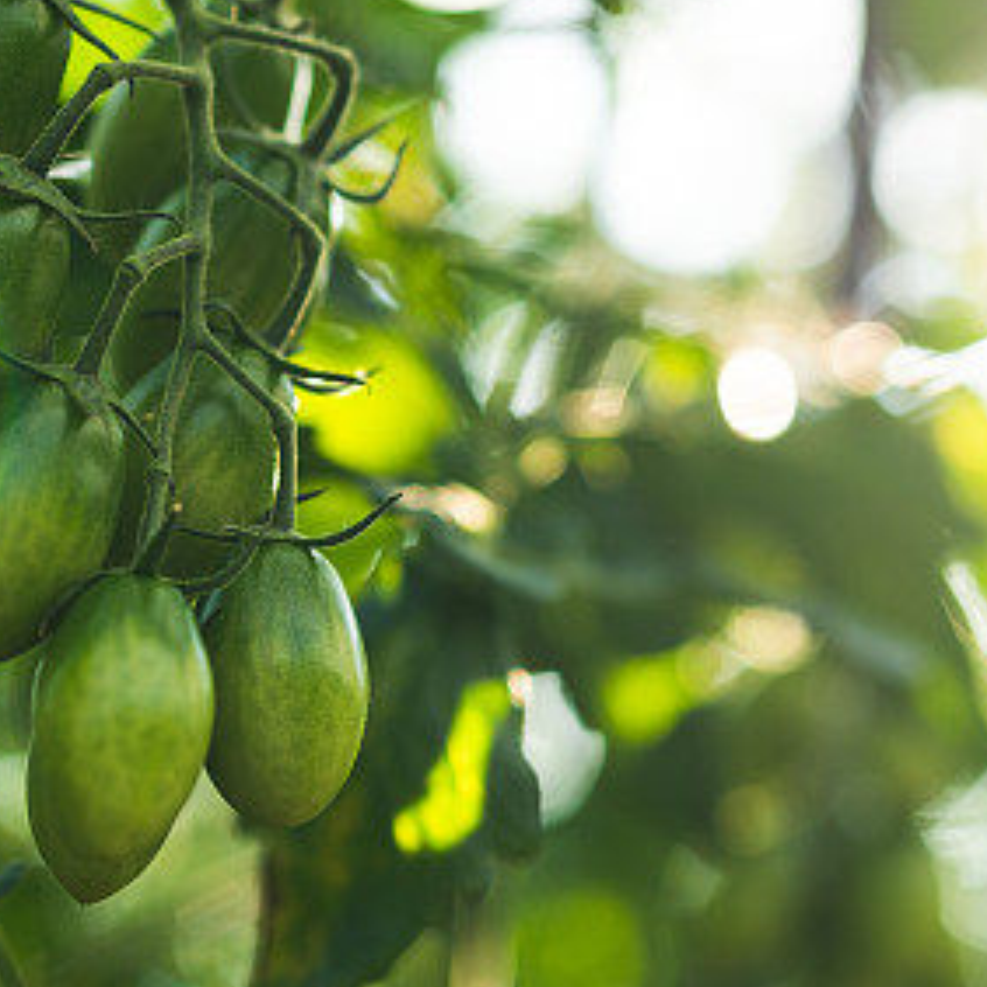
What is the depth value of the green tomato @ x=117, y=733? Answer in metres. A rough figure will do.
Maybe 0.41 metres.
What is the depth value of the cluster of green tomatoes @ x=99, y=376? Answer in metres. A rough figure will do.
Maybe 0.43 metres.
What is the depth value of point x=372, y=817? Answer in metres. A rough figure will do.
Maybe 0.53 metres.
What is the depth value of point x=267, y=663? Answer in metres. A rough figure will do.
Maybe 0.42 metres.
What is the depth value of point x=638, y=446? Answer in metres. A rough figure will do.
Maybe 0.64 metres.
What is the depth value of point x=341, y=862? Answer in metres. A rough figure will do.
Maybe 0.53 metres.
